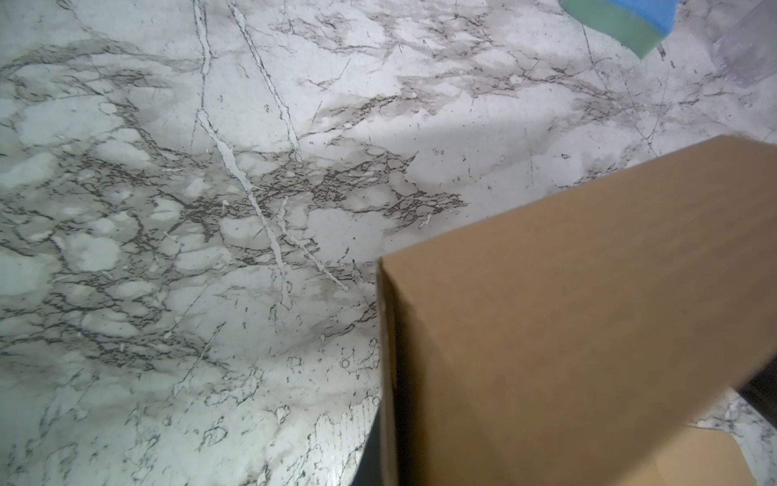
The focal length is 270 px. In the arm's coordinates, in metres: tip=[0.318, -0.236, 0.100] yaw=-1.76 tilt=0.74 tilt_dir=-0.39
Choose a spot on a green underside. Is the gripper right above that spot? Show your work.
Green underside: pixel (619, 24)
Going straight down, the gripper lands at: (372, 368)
Gap right in the image: about 0.252 m
Gap up in the image: about 0.311 m
Image right, in the arm's axes = (cos(yaw), sin(yaw)) = (cos(-1.76), sin(-1.76)) = (-0.188, -0.982)
Image up, in the arm's axes = (-sin(yaw), cos(yaw)) = (0.982, -0.188)
Move = gap right * image right + gap up * image up = 0.252 * (-0.188, -0.982) + 0.311 * (0.982, -0.188) = (0.258, -0.306) m
Target = tip + move = (0.318, -0.236) + (0.258, -0.306) = (0.576, -0.542) m
Length of the move = sqrt(0.258^2 + (-0.306)^2) = 0.400 m
Lined up (within 0.02 m)? 0.400 >= 0.02, so no
